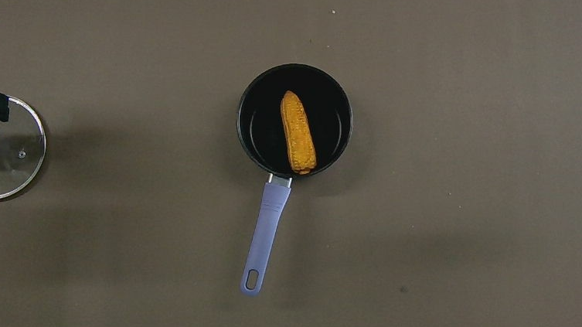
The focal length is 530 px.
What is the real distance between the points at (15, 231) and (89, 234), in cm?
11.7
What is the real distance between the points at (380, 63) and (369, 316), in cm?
40.8
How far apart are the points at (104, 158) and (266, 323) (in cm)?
36.8
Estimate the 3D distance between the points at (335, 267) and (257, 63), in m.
0.355
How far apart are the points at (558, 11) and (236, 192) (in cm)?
61.2
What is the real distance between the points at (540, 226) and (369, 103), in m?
0.337
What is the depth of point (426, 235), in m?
0.842
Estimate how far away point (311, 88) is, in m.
0.863
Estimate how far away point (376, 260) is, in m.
0.841
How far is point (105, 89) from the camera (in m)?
0.873
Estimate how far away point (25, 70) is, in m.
0.875
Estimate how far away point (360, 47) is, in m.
0.878
